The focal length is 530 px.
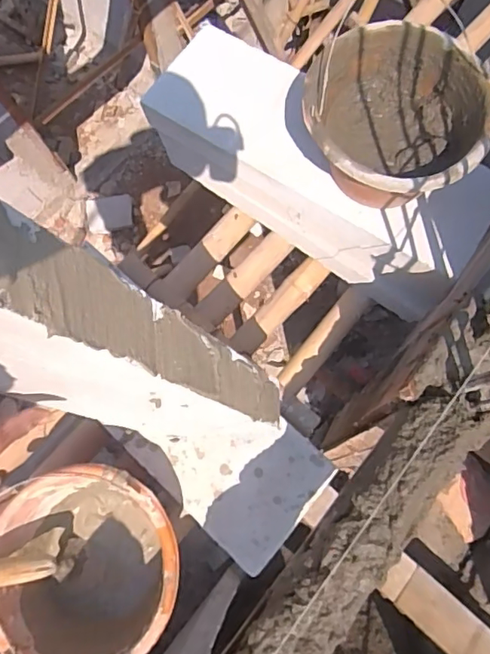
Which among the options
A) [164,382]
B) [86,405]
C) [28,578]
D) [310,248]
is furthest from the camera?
[310,248]

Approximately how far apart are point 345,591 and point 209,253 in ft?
2.137

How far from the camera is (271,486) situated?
852mm

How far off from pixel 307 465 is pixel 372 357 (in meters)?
2.091

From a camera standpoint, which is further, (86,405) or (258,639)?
(86,405)

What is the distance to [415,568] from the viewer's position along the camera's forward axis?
2571mm

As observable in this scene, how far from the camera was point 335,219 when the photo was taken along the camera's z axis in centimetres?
82.3

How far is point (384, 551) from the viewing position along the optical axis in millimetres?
568

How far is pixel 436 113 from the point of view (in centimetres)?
71.3

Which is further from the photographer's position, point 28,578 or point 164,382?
point 28,578

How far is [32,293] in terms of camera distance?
382 mm

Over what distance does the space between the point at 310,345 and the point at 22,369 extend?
0.562 m

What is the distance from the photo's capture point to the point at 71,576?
856 millimetres

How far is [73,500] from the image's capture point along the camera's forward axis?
0.871m

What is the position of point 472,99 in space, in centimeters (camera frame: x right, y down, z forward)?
(30.2, -30.3, 65.5)

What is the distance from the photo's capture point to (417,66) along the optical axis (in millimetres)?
702

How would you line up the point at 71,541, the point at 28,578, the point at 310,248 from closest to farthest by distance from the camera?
the point at 28,578
the point at 71,541
the point at 310,248

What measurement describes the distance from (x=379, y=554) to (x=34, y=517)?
50.8cm

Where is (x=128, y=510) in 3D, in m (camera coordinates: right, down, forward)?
(-0.178, 0.277, 0.873)

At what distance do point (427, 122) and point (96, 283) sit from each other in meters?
0.536

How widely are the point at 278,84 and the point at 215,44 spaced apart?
5.49 inches

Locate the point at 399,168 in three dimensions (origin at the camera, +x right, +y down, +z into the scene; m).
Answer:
(0.217, -0.223, 0.705)

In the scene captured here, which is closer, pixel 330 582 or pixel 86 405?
pixel 330 582
